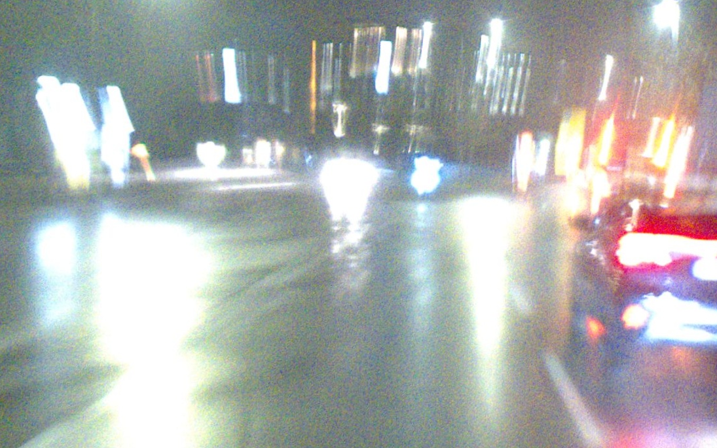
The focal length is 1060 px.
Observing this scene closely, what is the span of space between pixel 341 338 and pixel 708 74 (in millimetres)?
36211

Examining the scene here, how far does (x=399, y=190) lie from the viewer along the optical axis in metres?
56.3

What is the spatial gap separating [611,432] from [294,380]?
2589 mm

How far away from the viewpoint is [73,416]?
22.4ft

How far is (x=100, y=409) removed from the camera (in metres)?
7.05

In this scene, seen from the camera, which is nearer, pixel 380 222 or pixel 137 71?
pixel 137 71

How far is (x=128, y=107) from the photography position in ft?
152

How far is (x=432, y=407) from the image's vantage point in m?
7.29

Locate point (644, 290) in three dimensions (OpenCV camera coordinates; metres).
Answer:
(2.02, 0.45, 7.37)

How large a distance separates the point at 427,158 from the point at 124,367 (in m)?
47.7

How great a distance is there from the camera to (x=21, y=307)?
12.0 metres

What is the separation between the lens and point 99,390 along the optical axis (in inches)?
286

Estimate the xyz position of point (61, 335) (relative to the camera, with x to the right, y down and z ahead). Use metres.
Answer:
(-2.72, 0.96, 9.94)

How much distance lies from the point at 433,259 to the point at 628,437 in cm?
4919

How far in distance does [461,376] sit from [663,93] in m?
36.4

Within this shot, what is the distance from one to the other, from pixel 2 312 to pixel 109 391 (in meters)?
4.36

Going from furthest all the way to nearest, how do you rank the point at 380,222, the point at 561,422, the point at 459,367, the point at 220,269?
the point at 380,222
the point at 220,269
the point at 459,367
the point at 561,422

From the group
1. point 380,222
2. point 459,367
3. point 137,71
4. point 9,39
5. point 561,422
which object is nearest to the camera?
point 561,422

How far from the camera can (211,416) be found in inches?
275

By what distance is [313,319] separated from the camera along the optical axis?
11.3 meters

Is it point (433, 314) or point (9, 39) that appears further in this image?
point (9, 39)

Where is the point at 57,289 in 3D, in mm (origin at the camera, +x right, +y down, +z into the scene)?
(-3747, 769, 13535)

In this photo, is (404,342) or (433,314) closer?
(404,342)
